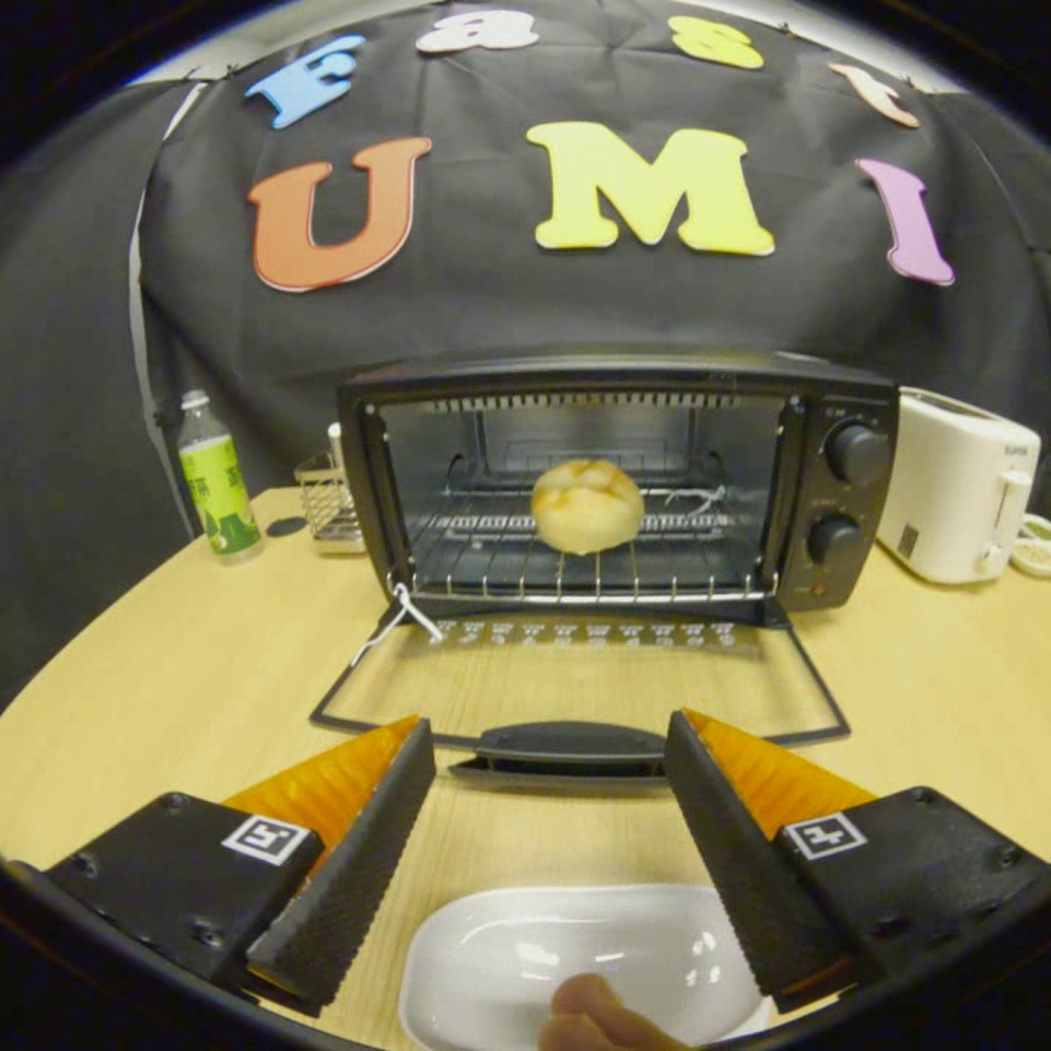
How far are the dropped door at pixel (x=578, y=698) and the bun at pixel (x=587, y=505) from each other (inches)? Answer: 4.9 inches
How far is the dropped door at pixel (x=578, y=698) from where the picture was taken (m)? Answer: 0.258 metres
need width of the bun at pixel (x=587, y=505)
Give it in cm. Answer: 6.6 centimetres
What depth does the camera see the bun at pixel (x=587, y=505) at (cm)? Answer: 26.4 centimetres
